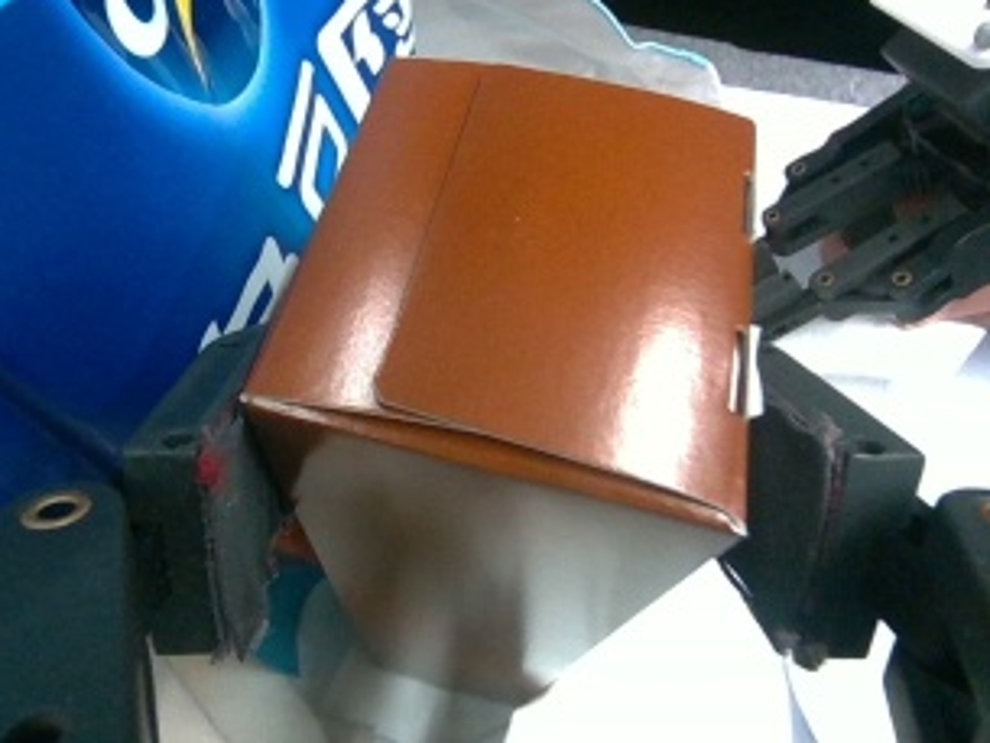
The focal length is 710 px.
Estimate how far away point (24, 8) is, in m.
0.073
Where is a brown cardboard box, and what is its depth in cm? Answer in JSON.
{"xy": [491, 390], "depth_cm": 6.9}
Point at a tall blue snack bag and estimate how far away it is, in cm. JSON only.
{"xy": [40, 141], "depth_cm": 7.5}
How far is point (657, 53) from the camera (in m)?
0.233
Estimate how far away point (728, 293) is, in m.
0.075
